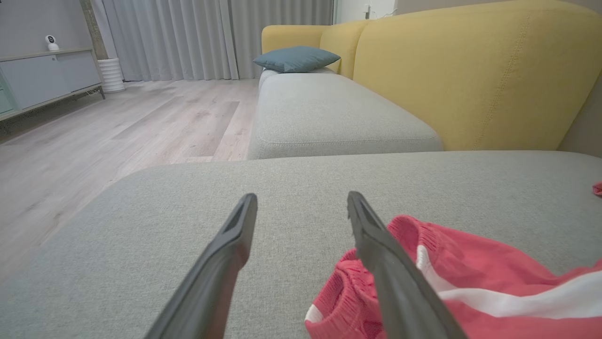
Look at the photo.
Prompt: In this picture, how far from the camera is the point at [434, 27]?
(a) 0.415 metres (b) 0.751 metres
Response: b

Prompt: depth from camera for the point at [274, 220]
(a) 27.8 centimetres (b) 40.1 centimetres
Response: a

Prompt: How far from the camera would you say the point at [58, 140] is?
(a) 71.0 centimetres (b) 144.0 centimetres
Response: b

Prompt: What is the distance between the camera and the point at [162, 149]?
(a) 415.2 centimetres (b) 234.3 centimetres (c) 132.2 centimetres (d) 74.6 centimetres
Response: c

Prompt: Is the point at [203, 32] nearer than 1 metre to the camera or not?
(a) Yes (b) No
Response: b

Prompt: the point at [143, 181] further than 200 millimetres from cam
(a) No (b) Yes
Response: b

